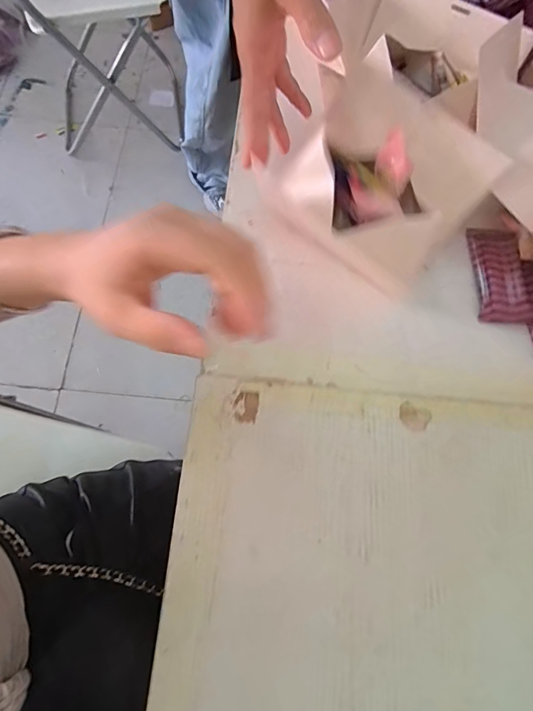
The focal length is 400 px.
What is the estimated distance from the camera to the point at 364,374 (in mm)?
340

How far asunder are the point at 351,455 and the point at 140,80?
62.58 inches

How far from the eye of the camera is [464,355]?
351 mm

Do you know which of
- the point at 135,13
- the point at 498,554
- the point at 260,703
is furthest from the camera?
the point at 135,13

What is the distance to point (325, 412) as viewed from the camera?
0.325m

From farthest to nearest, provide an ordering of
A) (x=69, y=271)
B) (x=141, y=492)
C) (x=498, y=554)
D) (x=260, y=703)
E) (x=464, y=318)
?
1. (x=141, y=492)
2. (x=464, y=318)
3. (x=498, y=554)
4. (x=260, y=703)
5. (x=69, y=271)

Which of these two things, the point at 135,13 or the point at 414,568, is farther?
the point at 135,13

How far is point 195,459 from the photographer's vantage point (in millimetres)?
309

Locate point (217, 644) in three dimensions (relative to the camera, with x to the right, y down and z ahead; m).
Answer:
(-0.033, 0.199, 0.272)

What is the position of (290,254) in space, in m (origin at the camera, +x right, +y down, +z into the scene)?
(0.022, -0.095, 0.372)

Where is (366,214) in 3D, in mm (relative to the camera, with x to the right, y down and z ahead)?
(80, -113, 316)

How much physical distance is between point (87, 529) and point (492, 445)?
1.390ft

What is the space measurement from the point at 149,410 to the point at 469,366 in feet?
2.798

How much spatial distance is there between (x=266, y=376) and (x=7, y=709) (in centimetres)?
30.8

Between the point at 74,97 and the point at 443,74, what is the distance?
142.1 cm

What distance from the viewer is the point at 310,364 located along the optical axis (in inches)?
13.42

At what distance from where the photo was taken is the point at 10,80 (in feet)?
4.492

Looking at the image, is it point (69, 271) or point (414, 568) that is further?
point (414, 568)

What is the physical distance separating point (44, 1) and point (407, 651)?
1.376 metres

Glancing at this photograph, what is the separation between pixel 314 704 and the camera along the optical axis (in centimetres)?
26.4

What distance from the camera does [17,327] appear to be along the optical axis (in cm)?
106.5

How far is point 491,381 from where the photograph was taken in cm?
34.3
